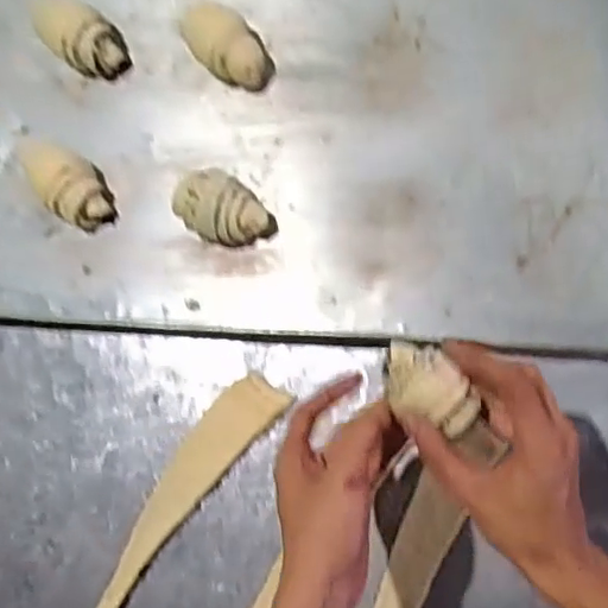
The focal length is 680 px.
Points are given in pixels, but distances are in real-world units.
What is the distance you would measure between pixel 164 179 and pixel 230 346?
5.75 inches

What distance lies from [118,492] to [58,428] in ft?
0.245

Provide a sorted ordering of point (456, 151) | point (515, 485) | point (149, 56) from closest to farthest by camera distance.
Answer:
point (515, 485) < point (456, 151) < point (149, 56)

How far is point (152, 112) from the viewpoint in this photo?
0.630 m

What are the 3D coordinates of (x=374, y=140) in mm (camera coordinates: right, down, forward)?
(61, -126, 585)

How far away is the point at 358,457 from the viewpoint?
39.2 centimetres

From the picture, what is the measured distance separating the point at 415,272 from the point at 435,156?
3.70 inches

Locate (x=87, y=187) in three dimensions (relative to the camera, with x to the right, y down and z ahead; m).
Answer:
(-0.168, -0.085, 0.604)

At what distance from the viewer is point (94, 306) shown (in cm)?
61.3

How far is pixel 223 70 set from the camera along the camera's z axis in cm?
59.7

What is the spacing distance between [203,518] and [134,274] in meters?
0.212

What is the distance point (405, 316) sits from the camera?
0.558 m

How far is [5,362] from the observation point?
0.624 m

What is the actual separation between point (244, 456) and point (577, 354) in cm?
28.5

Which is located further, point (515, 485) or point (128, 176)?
point (128, 176)

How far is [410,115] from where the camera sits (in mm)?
584

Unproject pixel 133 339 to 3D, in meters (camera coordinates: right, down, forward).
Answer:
(-0.140, 0.036, 0.604)

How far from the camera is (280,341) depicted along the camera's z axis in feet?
1.926

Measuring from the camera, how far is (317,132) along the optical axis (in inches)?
23.39

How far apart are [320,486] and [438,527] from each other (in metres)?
0.189

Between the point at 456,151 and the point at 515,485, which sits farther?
the point at 456,151

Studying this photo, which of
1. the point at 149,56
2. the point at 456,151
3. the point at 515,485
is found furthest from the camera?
the point at 149,56
